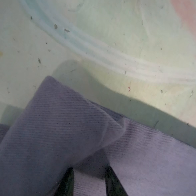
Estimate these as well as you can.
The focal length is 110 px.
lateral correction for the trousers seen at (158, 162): Right.
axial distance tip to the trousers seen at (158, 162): 14 millimeters.
